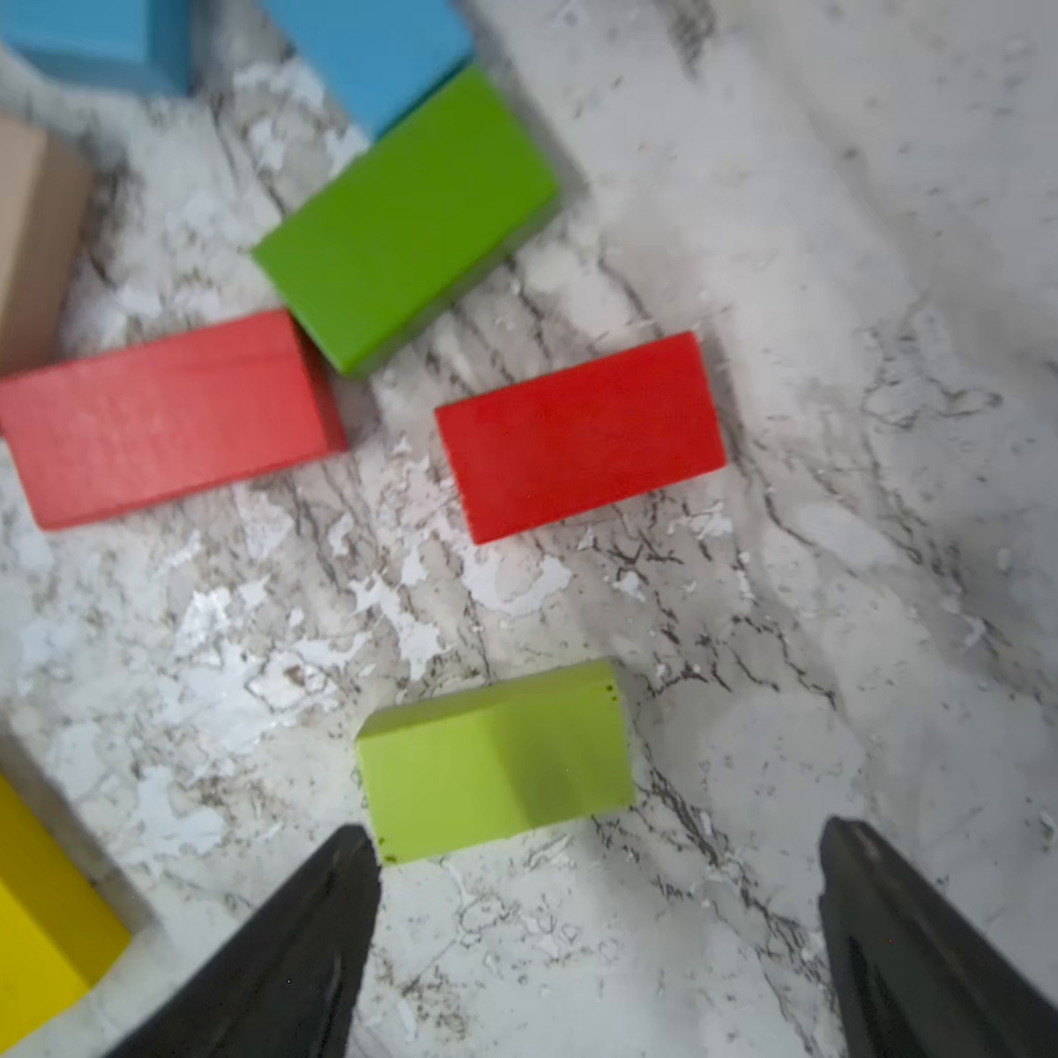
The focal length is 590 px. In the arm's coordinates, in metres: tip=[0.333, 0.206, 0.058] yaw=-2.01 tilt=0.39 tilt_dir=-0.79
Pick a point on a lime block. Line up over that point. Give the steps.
Lime block: pixel (495, 761)
Spot straight below the gripper: (563, 742)
Offset right in the picture ≈ -0.015 m
Offset up in the picture ≈ -0.004 m
Picture right, in the arm's axes = (cos(yaw), sin(yaw)) = (cos(-2.01), sin(-2.01)) = (-0.425, -0.905)
Picture up, in the arm's axes = (-sin(yaw), cos(yaw)) = (0.905, -0.425)
Move = offset right × picture right + offset up × picture up = -0.015 × (-0.425, -0.905) + (-0.004) × (0.905, -0.425) = (0.003, 0.015) m
Target = tip + move = (0.333, 0.206) + (0.003, 0.015) = (0.336, 0.221) m
Length of the move = √(0.003² + 0.015²) = 0.015 m
Lined up before moving (within 0.02 m)? 0.015 < 0.02, so yes
